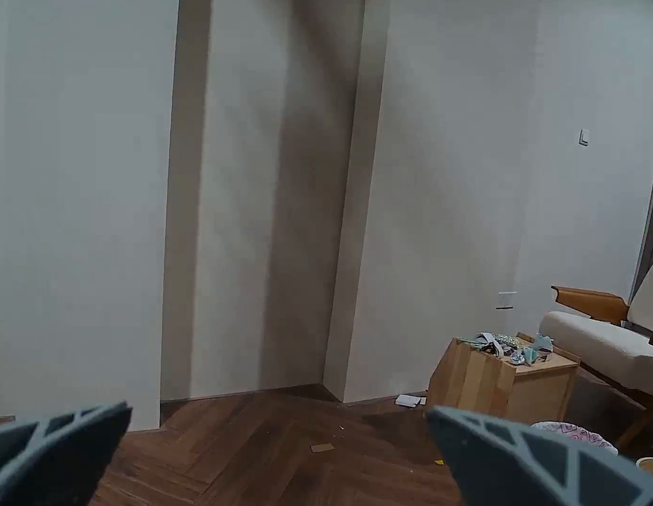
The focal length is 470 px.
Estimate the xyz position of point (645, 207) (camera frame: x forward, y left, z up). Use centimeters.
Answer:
(343.5, -242.3, 35.7)

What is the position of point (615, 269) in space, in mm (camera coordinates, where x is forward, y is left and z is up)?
(3351, -2120, -106)

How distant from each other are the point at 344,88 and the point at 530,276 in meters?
1.680

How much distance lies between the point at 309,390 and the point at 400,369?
16.97 inches

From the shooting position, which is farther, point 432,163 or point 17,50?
point 432,163

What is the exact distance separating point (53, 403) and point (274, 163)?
1197 millimetres

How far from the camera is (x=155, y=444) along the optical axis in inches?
58.42

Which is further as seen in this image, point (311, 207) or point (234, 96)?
point (311, 207)

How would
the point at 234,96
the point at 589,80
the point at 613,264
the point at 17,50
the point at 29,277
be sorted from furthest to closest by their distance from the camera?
the point at 613,264 → the point at 589,80 → the point at 234,96 → the point at 29,277 → the point at 17,50

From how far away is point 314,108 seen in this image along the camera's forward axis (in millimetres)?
1895

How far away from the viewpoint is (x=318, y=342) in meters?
2.105

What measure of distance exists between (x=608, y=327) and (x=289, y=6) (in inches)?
78.04

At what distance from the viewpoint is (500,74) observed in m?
2.120

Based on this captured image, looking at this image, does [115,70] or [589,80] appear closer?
[115,70]

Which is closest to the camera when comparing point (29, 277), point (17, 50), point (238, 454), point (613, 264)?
point (17, 50)

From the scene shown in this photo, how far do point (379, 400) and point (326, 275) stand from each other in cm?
61.0

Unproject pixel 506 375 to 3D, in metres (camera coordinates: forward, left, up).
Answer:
(1.589, -0.626, -0.418)

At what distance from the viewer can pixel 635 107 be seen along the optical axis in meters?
3.162

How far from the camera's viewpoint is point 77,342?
4.605ft

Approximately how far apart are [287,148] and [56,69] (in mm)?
892

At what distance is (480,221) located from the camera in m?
2.214

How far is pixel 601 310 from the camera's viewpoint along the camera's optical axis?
2321 millimetres

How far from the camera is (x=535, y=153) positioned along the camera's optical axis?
2.665 metres
